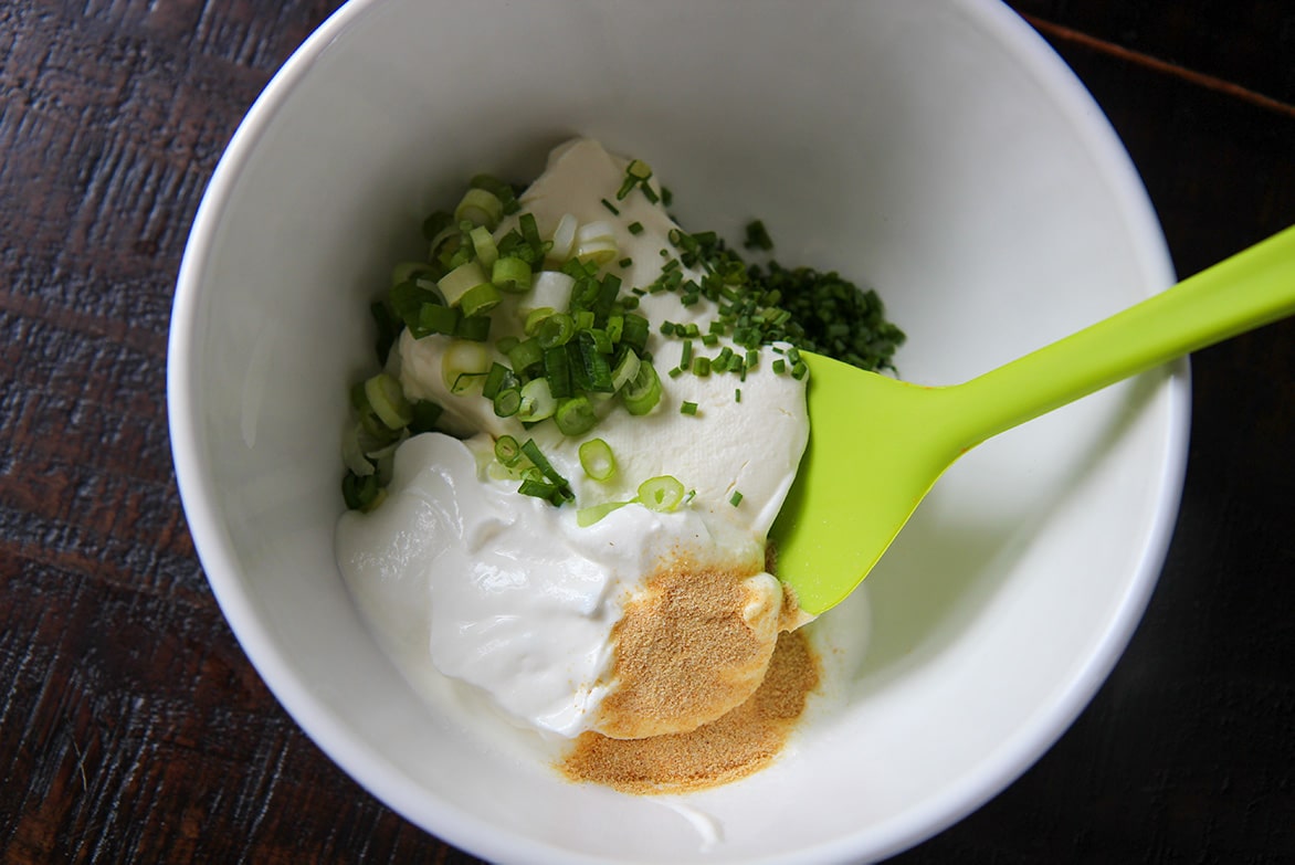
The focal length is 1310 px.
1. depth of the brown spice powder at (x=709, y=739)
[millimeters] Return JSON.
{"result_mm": 313}
